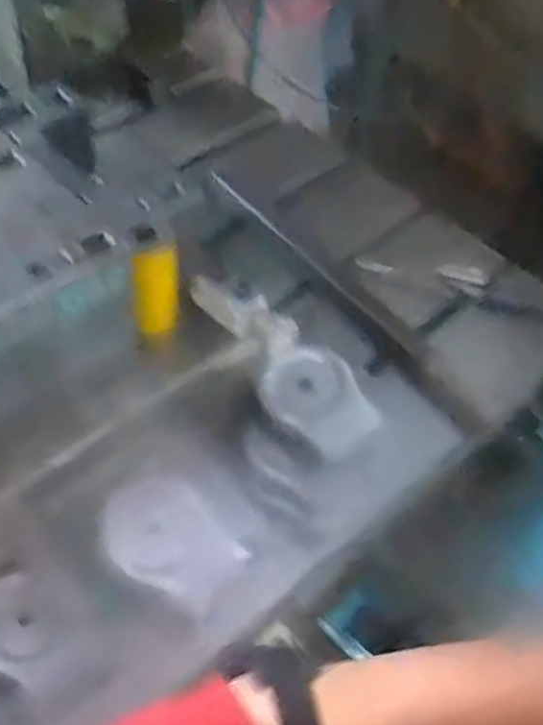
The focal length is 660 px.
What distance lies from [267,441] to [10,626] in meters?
0.29

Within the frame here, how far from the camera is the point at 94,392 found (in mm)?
553

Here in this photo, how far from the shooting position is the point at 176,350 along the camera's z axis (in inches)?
24.11

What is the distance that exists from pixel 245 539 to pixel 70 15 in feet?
3.06

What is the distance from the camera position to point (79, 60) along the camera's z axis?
3.824ft

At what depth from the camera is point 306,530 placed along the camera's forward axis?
25.37 inches

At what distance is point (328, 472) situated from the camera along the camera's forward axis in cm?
66.7

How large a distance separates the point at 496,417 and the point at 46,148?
0.75m

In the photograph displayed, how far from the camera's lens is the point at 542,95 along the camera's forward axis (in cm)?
138.9

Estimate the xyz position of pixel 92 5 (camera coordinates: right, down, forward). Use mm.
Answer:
(-293, -556, 1128)

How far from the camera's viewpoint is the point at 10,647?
508mm

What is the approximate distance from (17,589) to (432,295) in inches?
25.49

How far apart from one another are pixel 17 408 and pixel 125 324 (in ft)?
0.37

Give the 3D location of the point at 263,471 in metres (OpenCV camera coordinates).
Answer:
(-0.010, 0.109, 0.643)

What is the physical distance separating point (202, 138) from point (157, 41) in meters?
0.19

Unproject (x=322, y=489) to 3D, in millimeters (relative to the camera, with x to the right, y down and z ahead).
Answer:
(49, 130, 661)

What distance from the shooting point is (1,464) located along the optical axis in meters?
0.50

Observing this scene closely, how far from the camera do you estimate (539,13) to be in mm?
1198
